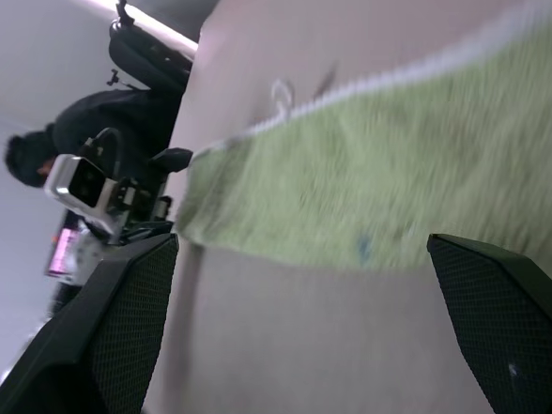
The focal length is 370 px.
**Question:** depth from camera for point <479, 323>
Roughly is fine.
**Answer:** 3 inches

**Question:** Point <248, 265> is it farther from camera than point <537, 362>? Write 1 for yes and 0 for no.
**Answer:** 1

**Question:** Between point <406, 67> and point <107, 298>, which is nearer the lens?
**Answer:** Point <107, 298>

